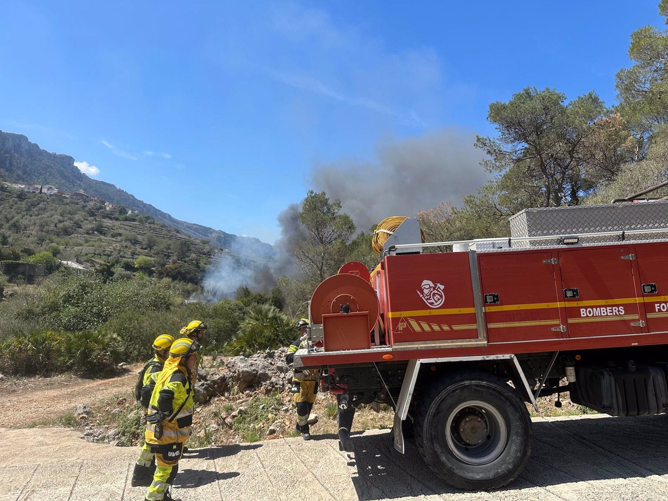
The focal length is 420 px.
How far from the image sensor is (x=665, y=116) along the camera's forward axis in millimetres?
17484

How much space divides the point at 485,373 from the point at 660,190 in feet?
46.4

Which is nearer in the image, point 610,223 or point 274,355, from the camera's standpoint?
point 610,223

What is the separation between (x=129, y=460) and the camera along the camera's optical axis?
5359 millimetres

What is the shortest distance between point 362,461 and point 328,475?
1.68 feet

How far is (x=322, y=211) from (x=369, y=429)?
85.9 feet

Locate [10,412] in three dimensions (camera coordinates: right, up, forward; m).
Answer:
(-8.92, -4.47, 11.63)

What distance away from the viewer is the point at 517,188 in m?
19.5

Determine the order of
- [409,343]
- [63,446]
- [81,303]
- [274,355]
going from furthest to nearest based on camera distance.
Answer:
[81,303], [274,355], [63,446], [409,343]

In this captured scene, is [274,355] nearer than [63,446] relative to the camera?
No

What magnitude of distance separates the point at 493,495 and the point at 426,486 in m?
0.64

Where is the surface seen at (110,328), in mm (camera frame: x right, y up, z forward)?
(-10364, -3638, 19531)

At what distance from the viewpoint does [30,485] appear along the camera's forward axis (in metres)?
4.67

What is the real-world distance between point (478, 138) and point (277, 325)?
1335 cm

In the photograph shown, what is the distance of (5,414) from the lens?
451 inches

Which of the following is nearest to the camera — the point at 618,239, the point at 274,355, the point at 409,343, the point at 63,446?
the point at 409,343

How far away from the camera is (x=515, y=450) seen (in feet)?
13.5

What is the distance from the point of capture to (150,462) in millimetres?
4547

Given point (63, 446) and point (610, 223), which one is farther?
point (63, 446)

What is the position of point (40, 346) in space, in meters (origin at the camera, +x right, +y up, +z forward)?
(-11.00, -3.60, 15.81)

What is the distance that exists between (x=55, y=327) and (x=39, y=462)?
19.4 metres

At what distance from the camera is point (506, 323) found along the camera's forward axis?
13.8 ft

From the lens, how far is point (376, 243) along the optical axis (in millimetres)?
5805
